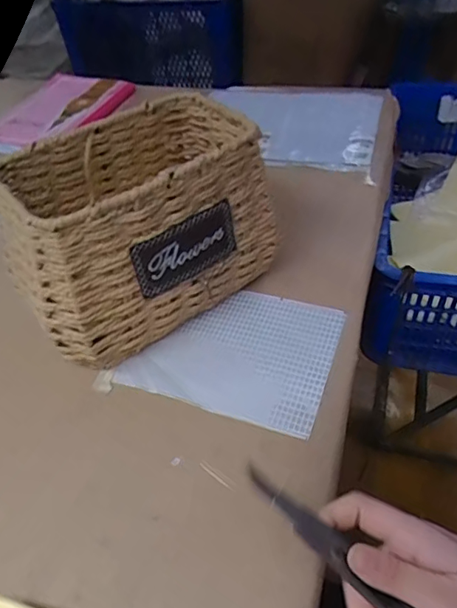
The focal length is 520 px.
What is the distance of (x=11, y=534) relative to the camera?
0.405m

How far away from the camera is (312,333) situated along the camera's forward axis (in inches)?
20.74

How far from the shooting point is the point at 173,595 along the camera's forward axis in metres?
0.366

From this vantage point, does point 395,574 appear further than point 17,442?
No

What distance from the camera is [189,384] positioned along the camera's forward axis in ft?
1.606

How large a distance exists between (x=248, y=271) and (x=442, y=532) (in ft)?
1.015

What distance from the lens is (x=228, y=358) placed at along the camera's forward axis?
51.2cm

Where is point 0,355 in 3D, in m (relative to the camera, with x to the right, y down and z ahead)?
(-0.231, 0.052, 0.527)

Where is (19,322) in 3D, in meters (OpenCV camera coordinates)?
(-0.220, 0.020, 0.548)

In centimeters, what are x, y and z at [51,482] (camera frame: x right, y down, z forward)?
(-14.6, 14.8, 43.0)

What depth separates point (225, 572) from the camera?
37.6cm

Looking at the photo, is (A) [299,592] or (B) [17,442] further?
(B) [17,442]

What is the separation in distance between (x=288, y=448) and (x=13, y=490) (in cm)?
23.0

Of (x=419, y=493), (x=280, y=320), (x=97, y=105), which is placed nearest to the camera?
(x=280, y=320)

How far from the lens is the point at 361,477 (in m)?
1.224

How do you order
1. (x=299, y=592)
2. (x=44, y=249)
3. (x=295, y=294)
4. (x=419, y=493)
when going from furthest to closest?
(x=419, y=493) > (x=295, y=294) > (x=44, y=249) > (x=299, y=592)

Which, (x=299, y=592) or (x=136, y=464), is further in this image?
(x=136, y=464)

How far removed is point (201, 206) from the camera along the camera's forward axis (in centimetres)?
45.9

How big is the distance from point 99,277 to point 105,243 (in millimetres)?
30

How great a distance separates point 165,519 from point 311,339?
0.721 ft

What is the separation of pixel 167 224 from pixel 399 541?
0.291m

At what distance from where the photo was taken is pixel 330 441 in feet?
1.453

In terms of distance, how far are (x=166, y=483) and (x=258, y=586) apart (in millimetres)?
105
